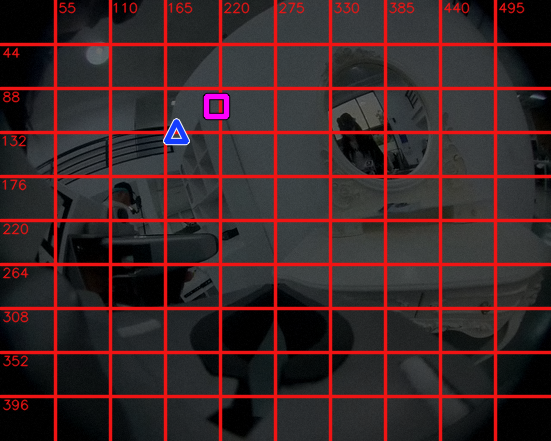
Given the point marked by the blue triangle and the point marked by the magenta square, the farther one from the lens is the point marked by the blue triangle.
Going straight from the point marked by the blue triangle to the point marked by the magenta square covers 180.2 cm.
